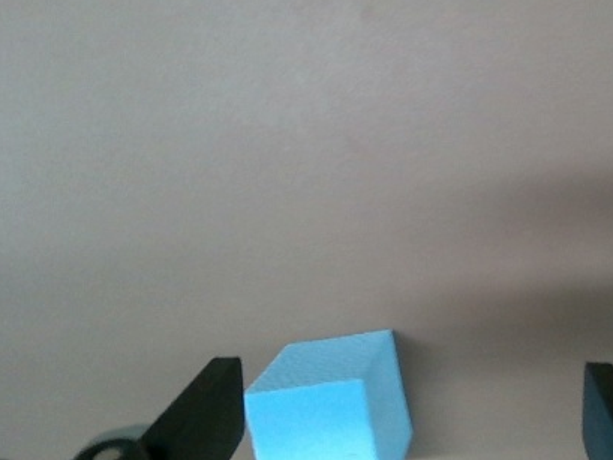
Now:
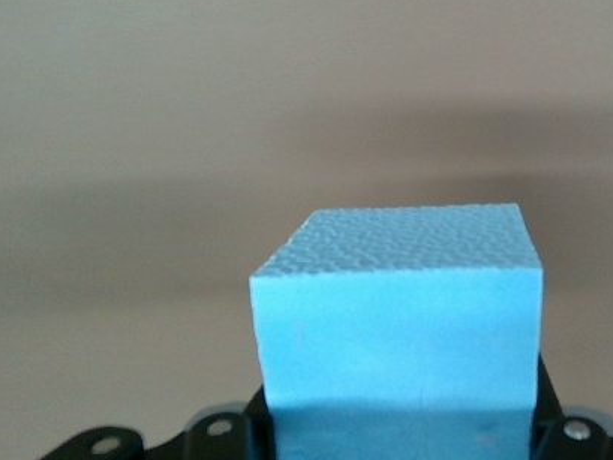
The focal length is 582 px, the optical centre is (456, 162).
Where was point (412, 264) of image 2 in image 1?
moved
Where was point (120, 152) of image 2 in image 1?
[484, 179]
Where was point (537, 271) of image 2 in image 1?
moved
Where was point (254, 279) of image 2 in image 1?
moved
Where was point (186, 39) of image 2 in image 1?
[538, 57]
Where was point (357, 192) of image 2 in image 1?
out of view
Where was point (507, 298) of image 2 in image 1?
moved
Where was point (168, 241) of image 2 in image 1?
[536, 268]
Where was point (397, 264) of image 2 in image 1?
moved
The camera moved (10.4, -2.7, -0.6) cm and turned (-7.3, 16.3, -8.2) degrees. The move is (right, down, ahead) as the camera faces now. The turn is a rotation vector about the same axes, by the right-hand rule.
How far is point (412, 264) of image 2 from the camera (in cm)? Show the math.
Match in image 1: it moved, so can't triangulate
Depth by eye ≈ 11.7 cm
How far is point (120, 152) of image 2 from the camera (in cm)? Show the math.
Match in image 1: (484, 179)
Lens distortion: small
Corrected for the turn = (484, 179) rotated by (7.3, -16.3, 8.2) degrees = (319, 96)
Shift in x = 319 - 120 = 199 px
Pixels from centre = 319 - 456 = -137 px
Depth = (focal length * move right - pixels from centre * move ahead) / shift = (582 * 10.4 - (-137) * (-0.6)) / 199 = (6052.8 - 82.2) / 199 = 5970.6 / 199 = 30.0 cm
